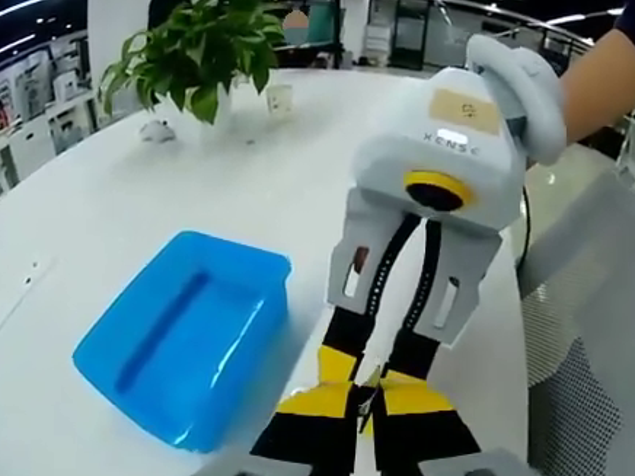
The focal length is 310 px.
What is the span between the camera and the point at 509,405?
0.590 ft

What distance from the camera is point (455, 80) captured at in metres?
0.096

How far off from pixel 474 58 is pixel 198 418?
0.757 feet

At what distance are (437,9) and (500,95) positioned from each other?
656.3 cm

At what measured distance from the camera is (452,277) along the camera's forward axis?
5.60 inches

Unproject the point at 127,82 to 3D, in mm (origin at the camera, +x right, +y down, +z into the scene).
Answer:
(-374, -290, 448)

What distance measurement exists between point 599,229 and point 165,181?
0.619m

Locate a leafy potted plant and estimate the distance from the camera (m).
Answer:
(190, 45), 0.414 m

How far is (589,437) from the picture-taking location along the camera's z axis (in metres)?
0.130

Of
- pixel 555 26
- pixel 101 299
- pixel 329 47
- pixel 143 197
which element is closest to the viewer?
pixel 101 299

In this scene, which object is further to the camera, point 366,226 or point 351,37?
point 351,37

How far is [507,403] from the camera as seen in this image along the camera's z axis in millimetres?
181

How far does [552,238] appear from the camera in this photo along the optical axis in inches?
10.67

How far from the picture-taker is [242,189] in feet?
1.477

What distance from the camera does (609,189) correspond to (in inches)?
7.92

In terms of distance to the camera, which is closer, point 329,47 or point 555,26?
point 329,47

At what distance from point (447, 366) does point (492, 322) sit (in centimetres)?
7.1

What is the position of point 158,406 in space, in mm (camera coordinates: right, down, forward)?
(-129, 128, 190)
